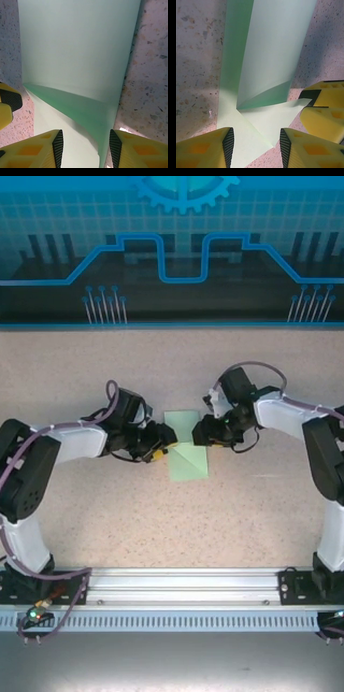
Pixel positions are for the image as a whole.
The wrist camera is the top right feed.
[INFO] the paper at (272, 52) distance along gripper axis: 54 millimetres.
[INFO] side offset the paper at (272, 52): Right 14 millimetres.
